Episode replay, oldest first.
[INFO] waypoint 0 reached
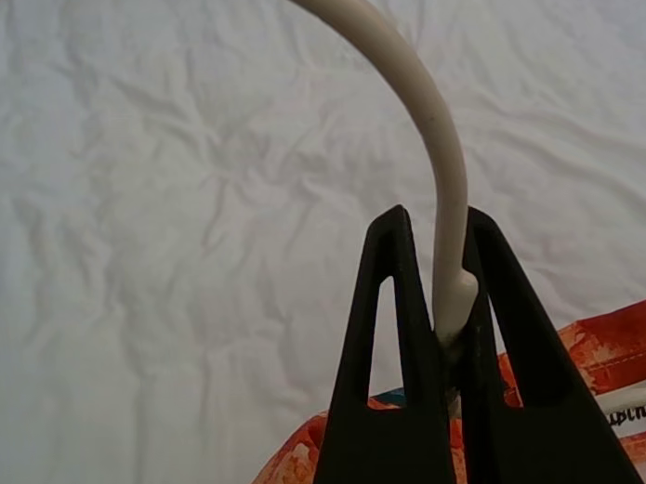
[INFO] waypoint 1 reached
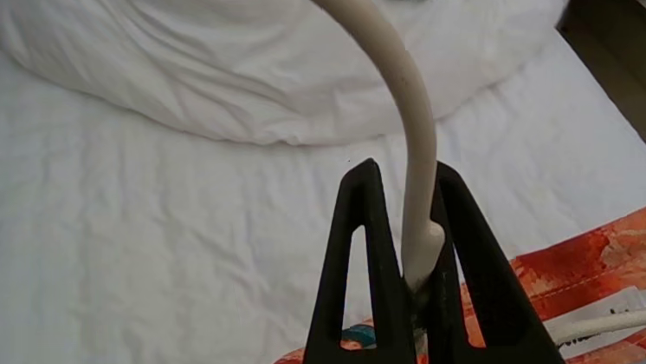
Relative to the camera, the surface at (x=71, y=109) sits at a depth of 107.4 cm.
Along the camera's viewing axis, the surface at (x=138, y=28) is 96.3 cm out.
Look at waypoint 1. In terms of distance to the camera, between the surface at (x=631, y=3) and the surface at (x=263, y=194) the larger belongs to the surface at (x=631, y=3).
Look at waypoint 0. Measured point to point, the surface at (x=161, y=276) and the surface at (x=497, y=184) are 32.9 cm apart.
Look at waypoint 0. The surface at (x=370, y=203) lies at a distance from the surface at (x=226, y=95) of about 22.1 cm.
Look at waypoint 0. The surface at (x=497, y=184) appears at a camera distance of 58.6 cm.
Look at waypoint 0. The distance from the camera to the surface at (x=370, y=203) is 58.5 cm.
